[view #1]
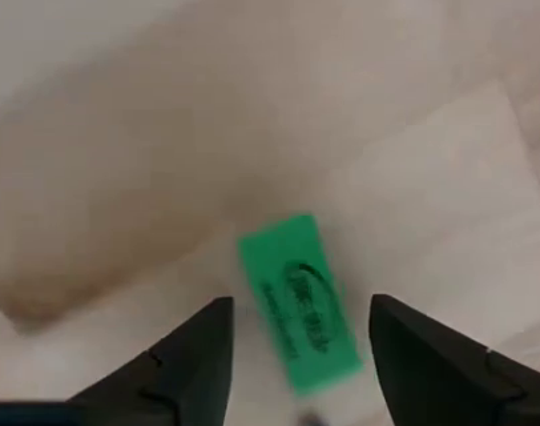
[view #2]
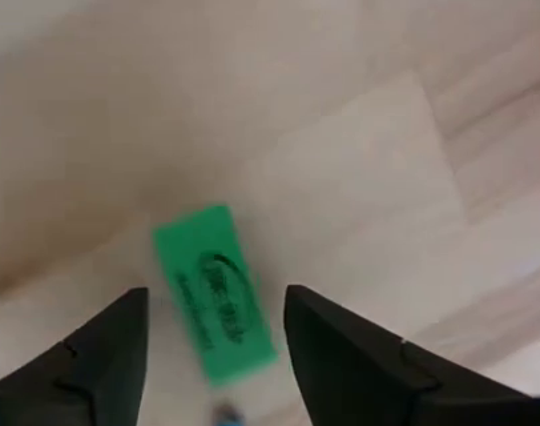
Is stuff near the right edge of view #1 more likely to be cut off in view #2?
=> no
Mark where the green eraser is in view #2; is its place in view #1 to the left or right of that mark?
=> right
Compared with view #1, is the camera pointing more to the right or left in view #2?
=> right
